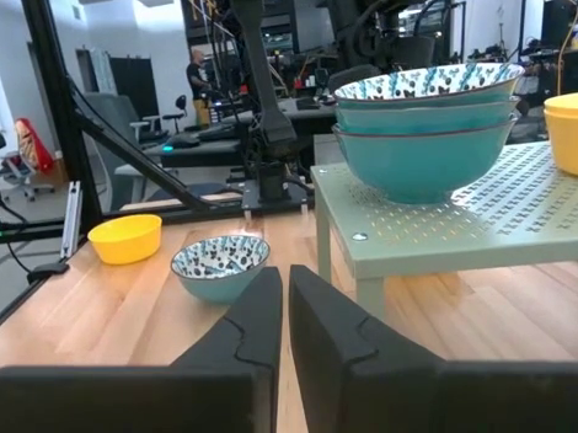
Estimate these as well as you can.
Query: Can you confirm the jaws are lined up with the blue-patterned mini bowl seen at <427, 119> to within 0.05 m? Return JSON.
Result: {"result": false}
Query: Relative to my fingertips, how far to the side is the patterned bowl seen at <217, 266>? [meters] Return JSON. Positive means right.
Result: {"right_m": -0.052}
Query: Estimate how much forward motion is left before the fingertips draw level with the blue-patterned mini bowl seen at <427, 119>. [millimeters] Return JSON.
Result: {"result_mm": 136}
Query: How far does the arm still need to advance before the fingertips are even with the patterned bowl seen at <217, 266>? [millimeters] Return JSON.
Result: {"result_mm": 369}
